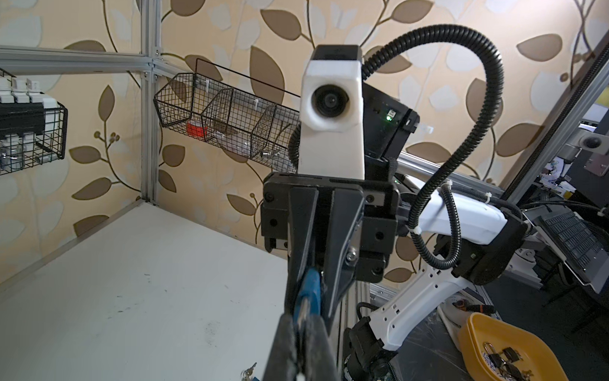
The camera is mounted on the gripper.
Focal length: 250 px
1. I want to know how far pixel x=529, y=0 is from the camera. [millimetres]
509
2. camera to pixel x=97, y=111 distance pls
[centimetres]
60.8
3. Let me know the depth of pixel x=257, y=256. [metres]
0.780
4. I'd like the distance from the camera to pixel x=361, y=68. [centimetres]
13.9
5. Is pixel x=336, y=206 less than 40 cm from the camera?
Yes.
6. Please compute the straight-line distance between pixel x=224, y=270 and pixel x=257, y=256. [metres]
0.111
